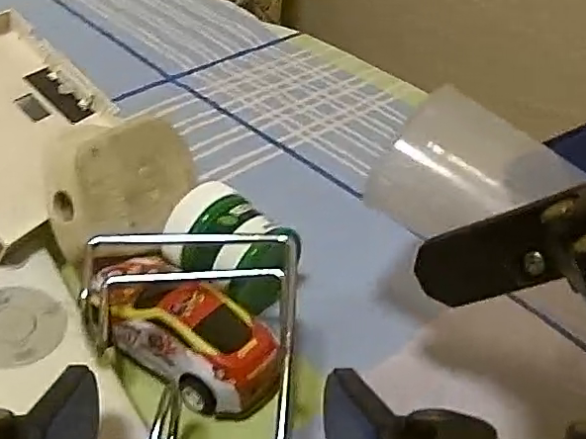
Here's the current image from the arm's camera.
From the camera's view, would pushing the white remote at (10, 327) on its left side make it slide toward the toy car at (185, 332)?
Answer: yes
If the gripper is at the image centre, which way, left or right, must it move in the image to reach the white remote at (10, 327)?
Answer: left
